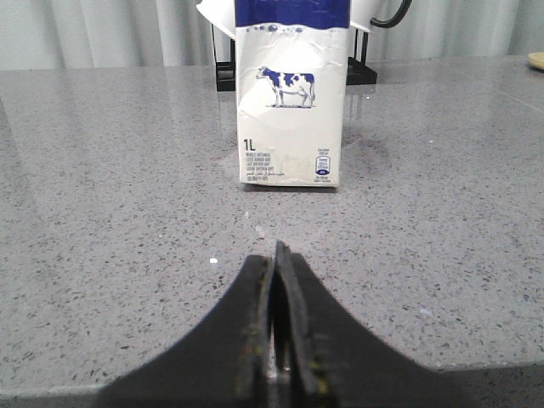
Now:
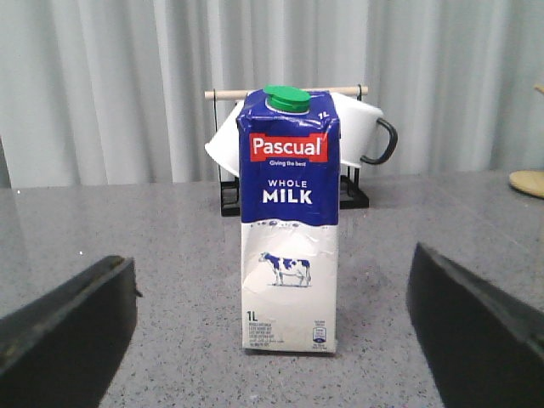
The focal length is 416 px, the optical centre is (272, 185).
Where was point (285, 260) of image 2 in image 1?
[286, 75]
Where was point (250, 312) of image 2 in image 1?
[247, 140]
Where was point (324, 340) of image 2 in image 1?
[327, 171]
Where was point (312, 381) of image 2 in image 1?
[314, 210]
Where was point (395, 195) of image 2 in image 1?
[405, 74]
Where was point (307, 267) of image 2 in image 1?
[311, 83]
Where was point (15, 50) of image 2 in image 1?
out of view
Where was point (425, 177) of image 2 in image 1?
[437, 61]
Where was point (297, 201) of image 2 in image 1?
out of view
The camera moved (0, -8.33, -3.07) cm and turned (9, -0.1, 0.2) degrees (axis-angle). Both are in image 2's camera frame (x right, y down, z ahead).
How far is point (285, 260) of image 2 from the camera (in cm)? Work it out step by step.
In image 1: (286, 75)
Lens distortion: small
With the camera's turn undone = (286, 75) rotated by (-9, 0.1, -0.2) degrees = (286, 143)
Disparity in y = 143 - 260 = -117 px
Pixels from centre = 143 - 185 = -42 px
Depth = (focal length · move down - pixels from centre · move ahead) / disparity = (416 · (-8.33) - (-42) · (-3.07)) / (-117) = (-3465.28 - 128.94) / (-117) = -3594.22 / (-117) = 30.7 cm
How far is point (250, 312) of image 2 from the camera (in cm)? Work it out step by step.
In image 1: (247, 140)
Lens distortion: small
With the camera's turn undone = (247, 140) rotated by (-9, 0.1, -0.2) degrees = (248, 206)
Disparity in y = 206 - 312 = -106 px
Pixels from centre = 206 - 185 = 21 px
Depth = (focal length · move down - pixels from centre · move ahead) / disparity = (416 · (-8.33) - 21 · (-3.07)) / (-106) = (-3465.28 - (-64.47)) / (-106) = -3400.81 / (-106) = 32.1 cm
